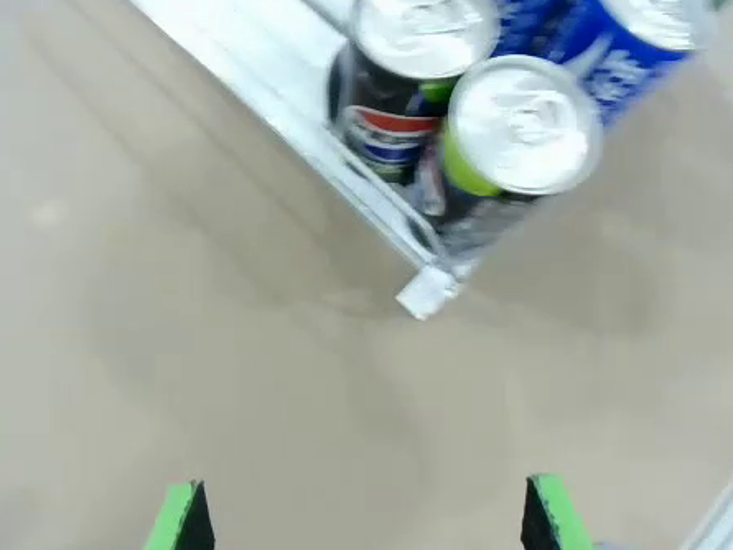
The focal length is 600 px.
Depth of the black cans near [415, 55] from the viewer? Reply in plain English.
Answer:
Seen from the camera, the black cans near [415, 55] lies at a depth of 0.194 m.
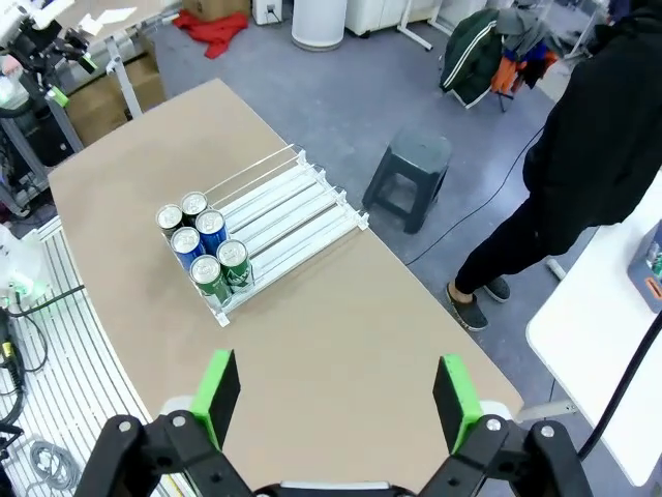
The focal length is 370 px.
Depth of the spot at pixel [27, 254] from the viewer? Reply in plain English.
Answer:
Seen from the camera, the spot at pixel [27, 254] lies at a depth of 0.791 m.
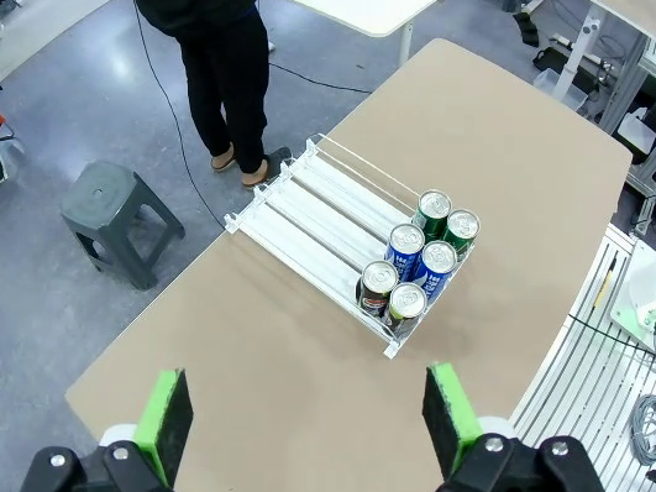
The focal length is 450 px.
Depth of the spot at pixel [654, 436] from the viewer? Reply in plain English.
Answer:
Seen from the camera, the spot at pixel [654, 436] lies at a depth of 0.714 m.
